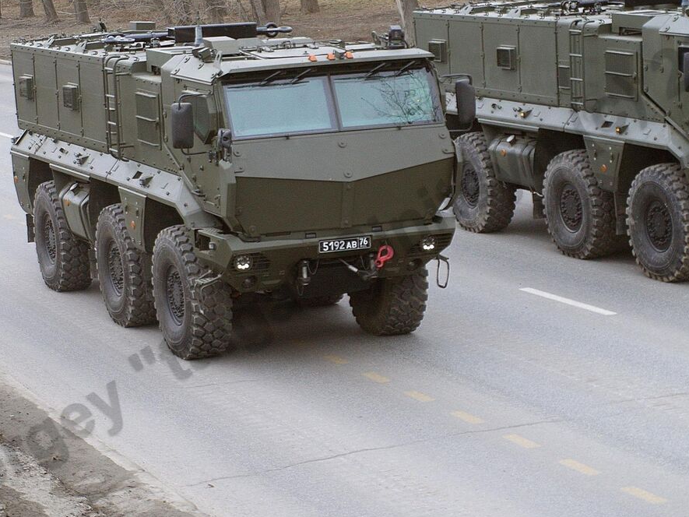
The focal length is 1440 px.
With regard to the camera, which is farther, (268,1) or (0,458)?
(268,1)

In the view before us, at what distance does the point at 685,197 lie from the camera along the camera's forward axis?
536 inches

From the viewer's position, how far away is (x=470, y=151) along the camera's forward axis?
16.9 meters

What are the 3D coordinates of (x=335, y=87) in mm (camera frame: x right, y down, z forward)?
(-67, -1338, 11292)

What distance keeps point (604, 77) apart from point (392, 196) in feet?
14.5

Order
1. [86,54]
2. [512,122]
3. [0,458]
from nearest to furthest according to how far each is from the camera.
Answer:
[0,458] → [86,54] → [512,122]

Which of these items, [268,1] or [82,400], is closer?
[82,400]

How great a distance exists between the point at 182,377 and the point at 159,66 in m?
2.68

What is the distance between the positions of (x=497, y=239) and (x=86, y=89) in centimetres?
537

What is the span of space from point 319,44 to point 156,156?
1724mm

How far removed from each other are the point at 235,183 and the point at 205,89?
85 centimetres

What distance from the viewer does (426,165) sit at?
11.3m

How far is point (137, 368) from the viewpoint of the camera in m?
11.6

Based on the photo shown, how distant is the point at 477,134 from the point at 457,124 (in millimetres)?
279

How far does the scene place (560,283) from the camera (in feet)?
46.5

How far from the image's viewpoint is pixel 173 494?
8.68 meters

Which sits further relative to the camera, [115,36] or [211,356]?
[115,36]

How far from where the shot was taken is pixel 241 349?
476 inches

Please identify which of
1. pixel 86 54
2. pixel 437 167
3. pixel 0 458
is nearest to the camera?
pixel 0 458

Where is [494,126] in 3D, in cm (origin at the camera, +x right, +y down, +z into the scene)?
(174, -153, 1669)

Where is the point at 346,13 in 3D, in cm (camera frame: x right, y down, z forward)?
(7, -749, 4409)

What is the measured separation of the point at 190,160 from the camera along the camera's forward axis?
1148cm

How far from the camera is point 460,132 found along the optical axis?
16.5 m
